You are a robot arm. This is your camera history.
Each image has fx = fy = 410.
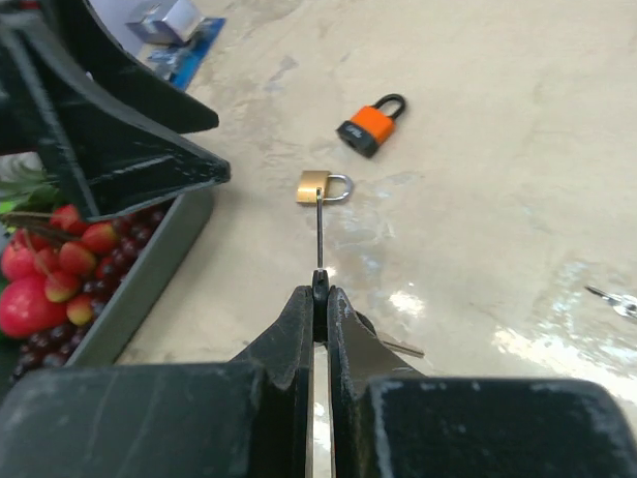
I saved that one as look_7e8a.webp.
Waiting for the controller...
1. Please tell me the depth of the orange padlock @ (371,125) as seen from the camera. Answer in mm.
around 401 mm
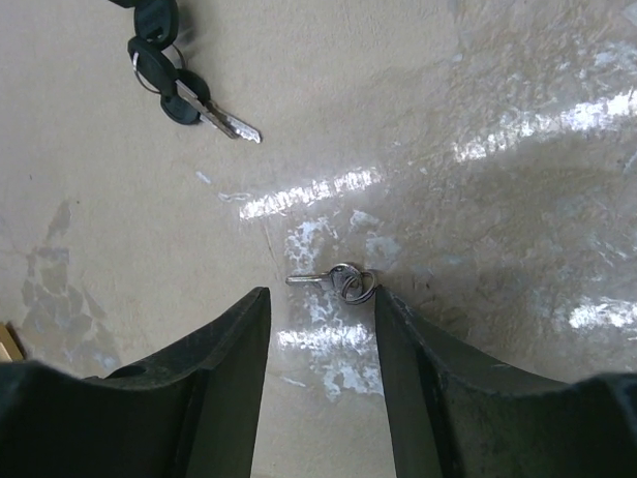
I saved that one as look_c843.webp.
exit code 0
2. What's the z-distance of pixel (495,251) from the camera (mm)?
around 131 mm
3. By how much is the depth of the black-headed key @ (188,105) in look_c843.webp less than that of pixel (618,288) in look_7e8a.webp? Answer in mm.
102 mm
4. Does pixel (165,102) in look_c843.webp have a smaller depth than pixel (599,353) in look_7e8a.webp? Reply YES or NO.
YES
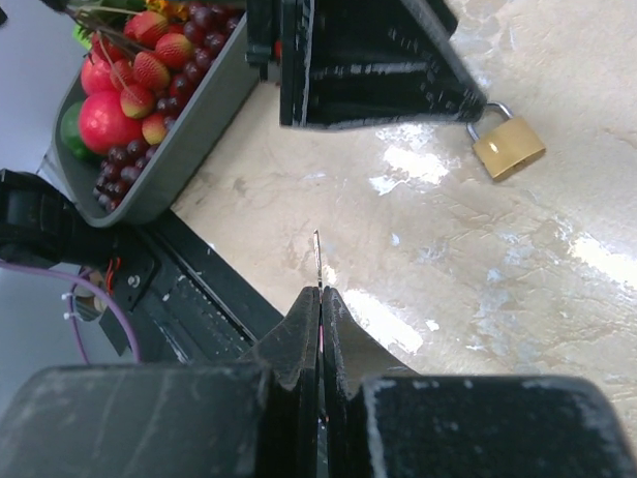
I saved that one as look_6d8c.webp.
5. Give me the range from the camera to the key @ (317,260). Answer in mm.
around 349 mm
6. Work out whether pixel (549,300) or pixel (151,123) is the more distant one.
pixel (151,123)
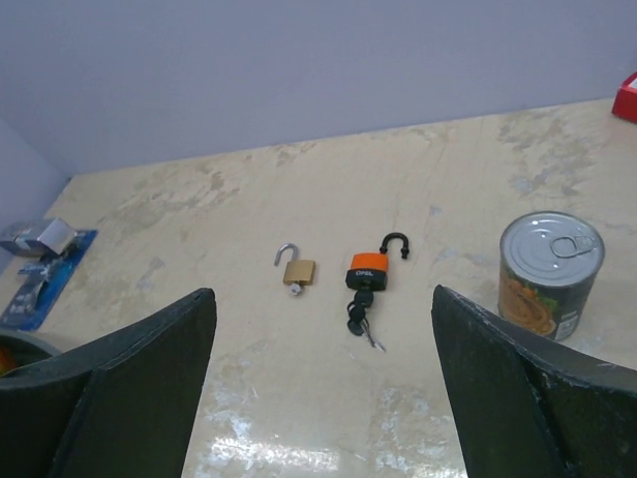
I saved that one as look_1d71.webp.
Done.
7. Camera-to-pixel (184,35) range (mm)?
around 589 mm
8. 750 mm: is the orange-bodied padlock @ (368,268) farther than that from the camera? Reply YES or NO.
NO
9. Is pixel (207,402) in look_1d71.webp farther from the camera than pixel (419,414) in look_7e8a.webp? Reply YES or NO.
YES
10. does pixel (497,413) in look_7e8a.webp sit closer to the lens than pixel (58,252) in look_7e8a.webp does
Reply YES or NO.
YES
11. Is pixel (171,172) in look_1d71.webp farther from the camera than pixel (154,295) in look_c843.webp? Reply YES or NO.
YES
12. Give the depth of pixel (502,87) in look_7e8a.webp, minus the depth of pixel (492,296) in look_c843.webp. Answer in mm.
244 mm
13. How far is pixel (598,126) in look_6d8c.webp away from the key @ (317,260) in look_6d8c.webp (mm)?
around 220 mm
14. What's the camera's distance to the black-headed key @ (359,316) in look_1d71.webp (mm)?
around 440 mm
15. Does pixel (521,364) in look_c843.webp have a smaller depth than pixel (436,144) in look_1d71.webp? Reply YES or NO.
YES
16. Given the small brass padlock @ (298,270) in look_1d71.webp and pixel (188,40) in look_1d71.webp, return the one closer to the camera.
the small brass padlock @ (298,270) in look_1d71.webp
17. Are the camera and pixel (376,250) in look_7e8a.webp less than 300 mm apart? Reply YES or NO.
NO
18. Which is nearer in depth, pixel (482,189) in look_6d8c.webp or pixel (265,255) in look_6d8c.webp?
pixel (482,189) in look_6d8c.webp
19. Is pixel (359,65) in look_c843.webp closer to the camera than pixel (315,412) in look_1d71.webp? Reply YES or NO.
YES
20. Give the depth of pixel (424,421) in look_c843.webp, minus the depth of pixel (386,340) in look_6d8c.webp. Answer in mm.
-228 mm
